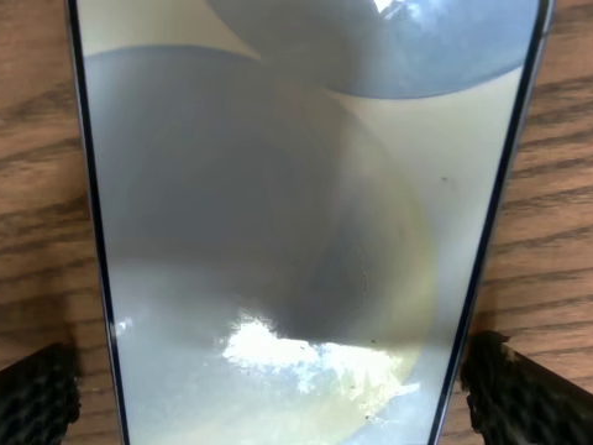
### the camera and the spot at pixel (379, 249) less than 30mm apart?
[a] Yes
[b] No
[b] No

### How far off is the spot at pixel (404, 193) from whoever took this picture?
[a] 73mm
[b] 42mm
[a] 73mm

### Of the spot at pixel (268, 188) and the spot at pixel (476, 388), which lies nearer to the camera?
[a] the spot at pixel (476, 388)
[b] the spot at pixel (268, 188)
[b] the spot at pixel (268, 188)

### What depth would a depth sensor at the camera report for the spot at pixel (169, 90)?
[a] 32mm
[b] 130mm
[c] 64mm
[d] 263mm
[c] 64mm

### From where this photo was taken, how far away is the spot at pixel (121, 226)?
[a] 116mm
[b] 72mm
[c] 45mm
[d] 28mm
[b] 72mm

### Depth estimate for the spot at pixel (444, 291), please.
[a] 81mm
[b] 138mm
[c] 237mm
[a] 81mm

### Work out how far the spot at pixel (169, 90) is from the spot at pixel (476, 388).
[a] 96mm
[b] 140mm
[a] 96mm

